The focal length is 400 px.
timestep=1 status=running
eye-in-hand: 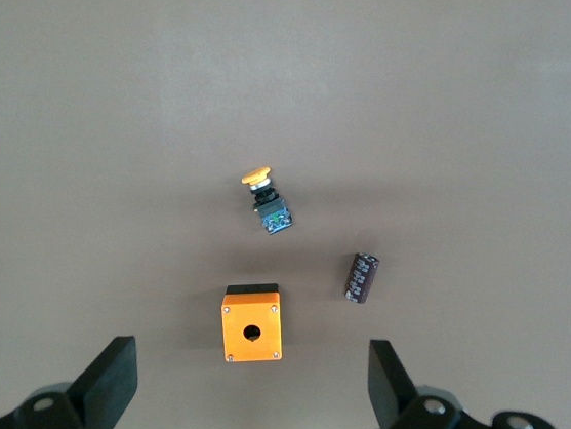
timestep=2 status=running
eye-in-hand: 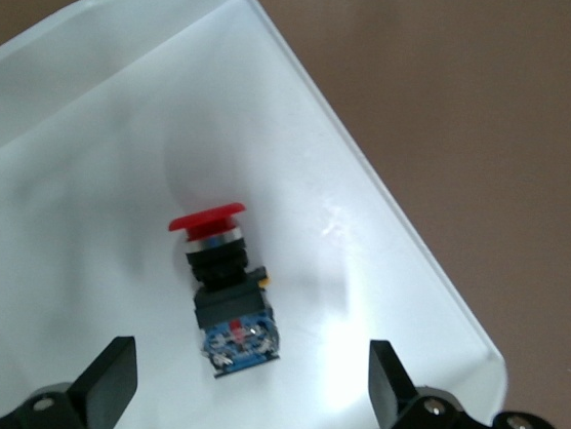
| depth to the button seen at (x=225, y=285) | 20.2cm. |
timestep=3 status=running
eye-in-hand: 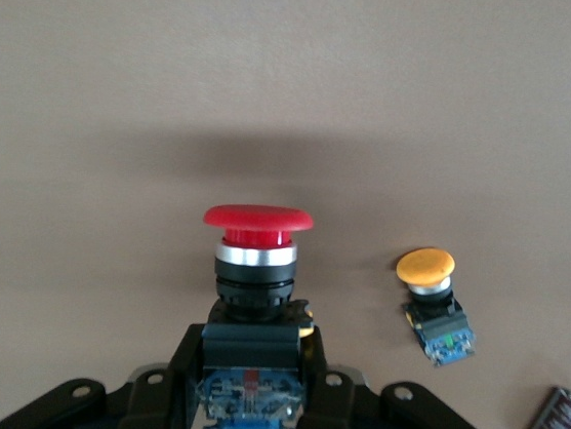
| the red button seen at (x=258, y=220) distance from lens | 14.0cm. |
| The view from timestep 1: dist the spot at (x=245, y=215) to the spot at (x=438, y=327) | 32.2cm. |
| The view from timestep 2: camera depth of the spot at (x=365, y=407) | 22.0cm. |
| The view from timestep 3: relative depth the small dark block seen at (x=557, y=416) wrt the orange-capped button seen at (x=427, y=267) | 5.1cm. |
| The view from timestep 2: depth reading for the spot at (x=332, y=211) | 22.0cm. |
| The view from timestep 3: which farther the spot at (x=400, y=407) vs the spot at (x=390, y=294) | The spot at (x=390, y=294). |
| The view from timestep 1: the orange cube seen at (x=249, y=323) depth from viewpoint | 49.5cm. |
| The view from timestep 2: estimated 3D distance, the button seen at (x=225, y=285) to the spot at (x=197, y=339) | 3.9cm. |
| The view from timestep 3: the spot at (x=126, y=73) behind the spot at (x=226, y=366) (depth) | 11.6cm. |
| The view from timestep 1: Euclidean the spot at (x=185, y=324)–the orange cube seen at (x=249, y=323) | 11.9cm. |
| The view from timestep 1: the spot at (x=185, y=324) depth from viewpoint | 56.1cm. |
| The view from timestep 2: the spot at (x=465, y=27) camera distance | 23.3cm. |
